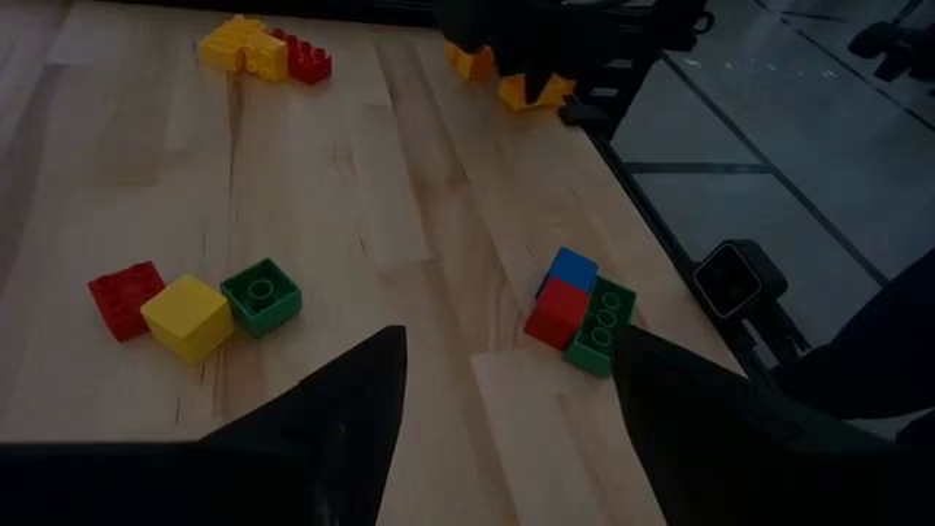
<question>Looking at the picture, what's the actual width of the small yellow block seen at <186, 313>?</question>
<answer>4.0 cm.</answer>
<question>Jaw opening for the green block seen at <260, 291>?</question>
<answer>3.4 cm.</answer>
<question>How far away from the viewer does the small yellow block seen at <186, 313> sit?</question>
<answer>24.2 cm.</answer>
